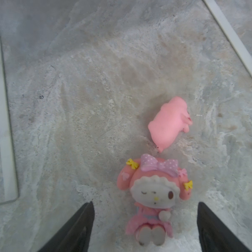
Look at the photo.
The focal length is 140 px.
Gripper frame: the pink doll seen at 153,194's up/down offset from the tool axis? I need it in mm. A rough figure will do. Up by 3 millimeters.
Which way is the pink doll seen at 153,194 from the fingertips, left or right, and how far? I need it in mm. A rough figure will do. Right by 6 millimeters.
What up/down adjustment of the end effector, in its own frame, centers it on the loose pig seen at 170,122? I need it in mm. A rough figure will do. Up by 37 millimeters.
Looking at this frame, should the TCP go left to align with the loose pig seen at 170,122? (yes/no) No.
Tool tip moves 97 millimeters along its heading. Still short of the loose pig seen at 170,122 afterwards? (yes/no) No.
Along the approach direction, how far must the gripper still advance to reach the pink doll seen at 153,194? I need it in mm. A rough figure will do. 8 millimeters.
